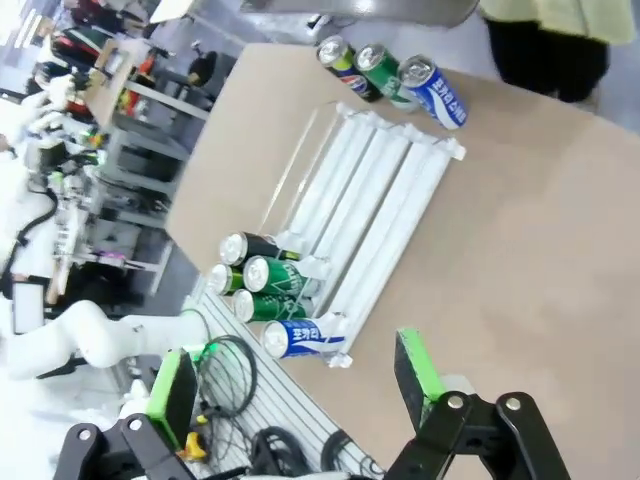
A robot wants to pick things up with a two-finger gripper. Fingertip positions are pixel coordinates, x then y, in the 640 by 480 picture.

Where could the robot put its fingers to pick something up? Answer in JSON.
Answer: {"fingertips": [[285, 312], [298, 365]]}

